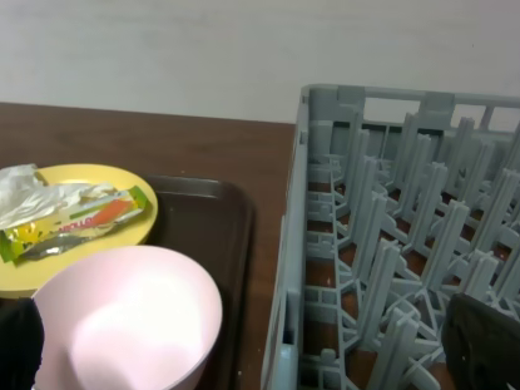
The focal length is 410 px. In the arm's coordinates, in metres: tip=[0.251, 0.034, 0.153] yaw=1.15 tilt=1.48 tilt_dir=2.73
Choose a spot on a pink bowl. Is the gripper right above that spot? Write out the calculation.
Pink bowl: pixel (130, 305)
Going straight down, the gripper lands: below the picture
Offset right in the picture ≈ -0.075 m
Offset up in the picture ≈ 0.142 m
Picture right, in the arm's axes = (cos(yaw), sin(yaw)) = (cos(1.15), sin(1.15)) = (0.408, 0.913)
Picture up, in the arm's axes = (-sin(yaw), cos(yaw)) = (-0.913, 0.408)
Move = offset right * picture right + offset up * picture up = -0.075 * (0.408, 0.913) + 0.142 * (-0.913, 0.408) = (-0.160, -0.011) m
New position = tip + move = (0.251, 0.034) + (-0.160, -0.011) = (0.091, 0.023) m
Length of the move = sqrt((-0.160)^2 + (-0.011)^2) = 0.160 m
Lined up (within 0.02 m)? 0.160 >= 0.02, so no
